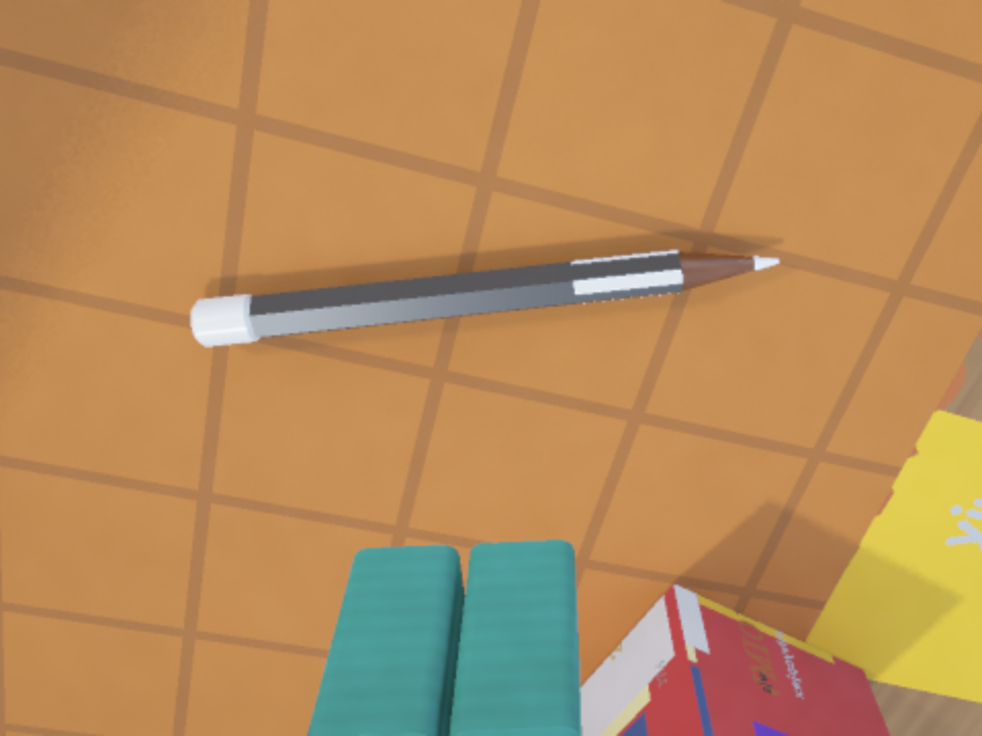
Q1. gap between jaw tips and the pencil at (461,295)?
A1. About 10.1 cm straight-line.

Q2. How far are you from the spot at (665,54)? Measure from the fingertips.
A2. Around 11.4 cm to the spot at (665,54).

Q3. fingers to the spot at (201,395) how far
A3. Close to 13.2 cm.

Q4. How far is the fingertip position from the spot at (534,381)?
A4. About 11.6 cm.

